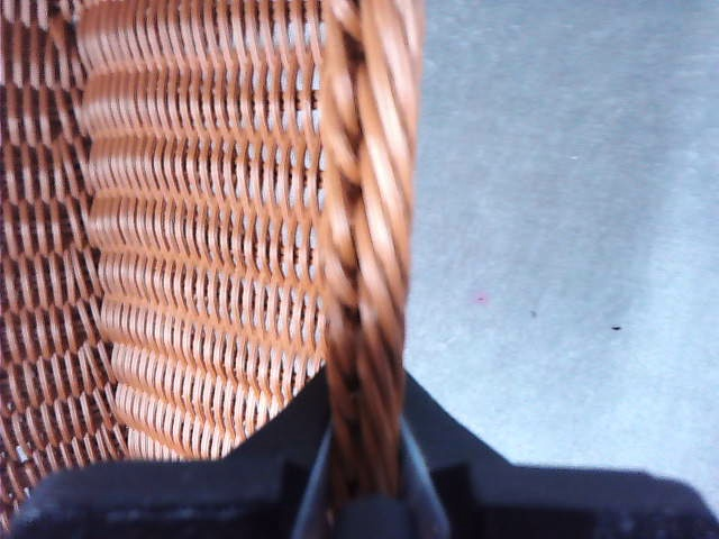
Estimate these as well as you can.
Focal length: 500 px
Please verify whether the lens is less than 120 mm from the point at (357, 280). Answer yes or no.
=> yes
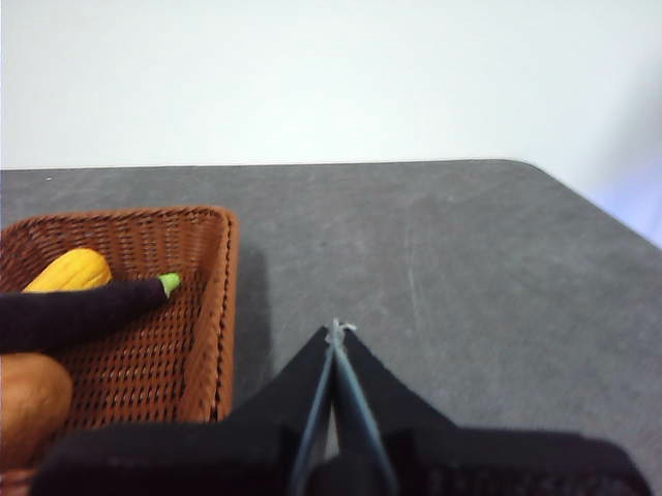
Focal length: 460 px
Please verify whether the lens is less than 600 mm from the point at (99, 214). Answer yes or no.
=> yes
